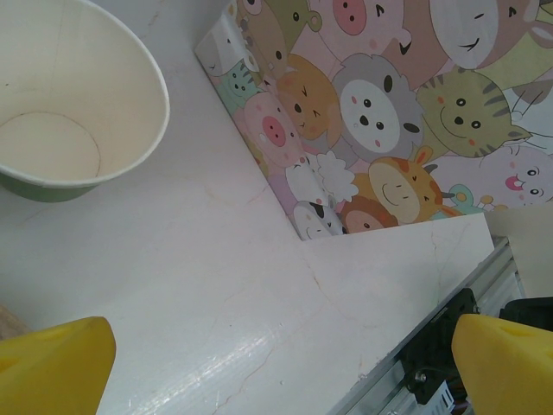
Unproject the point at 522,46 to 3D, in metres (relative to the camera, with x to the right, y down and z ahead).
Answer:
(0.109, -0.072, 0.150)

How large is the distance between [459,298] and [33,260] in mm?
518

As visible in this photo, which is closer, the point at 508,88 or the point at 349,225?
the point at 508,88

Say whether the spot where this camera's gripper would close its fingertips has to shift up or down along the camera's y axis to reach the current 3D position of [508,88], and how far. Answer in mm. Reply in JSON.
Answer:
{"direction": "up", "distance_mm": 92}

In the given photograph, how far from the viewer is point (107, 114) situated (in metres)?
0.211

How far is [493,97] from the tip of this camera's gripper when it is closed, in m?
0.158

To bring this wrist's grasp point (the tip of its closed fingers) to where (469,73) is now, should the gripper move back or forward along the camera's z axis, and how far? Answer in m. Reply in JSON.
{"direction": "forward", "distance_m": 0.076}

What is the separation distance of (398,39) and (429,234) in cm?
37.1

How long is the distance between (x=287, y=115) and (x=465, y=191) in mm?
141

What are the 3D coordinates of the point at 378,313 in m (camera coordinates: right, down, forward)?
(0.119, 0.125, 0.398)

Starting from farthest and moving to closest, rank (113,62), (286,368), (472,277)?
(472,277) → (286,368) → (113,62)

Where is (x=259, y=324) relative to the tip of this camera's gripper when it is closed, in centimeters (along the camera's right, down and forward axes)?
(-1.7, 7.0, 20.8)

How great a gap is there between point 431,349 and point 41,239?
43.8cm

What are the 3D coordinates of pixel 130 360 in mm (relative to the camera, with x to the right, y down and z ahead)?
(-102, 107, 236)

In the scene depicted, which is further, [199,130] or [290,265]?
[290,265]

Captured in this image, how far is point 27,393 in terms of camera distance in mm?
64

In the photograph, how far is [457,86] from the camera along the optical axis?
176mm

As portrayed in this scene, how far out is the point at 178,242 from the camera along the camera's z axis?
0.271 m

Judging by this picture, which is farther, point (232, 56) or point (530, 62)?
point (232, 56)

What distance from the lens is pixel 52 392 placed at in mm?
71

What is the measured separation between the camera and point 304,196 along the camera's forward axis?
311mm

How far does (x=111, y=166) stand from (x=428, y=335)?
0.415m

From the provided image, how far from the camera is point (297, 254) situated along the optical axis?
0.341 metres

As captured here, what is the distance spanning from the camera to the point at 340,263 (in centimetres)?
37.3

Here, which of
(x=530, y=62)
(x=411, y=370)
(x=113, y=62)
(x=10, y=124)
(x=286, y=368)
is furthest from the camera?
(x=411, y=370)

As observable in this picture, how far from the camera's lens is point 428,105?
0.629ft

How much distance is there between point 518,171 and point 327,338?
0.238 m
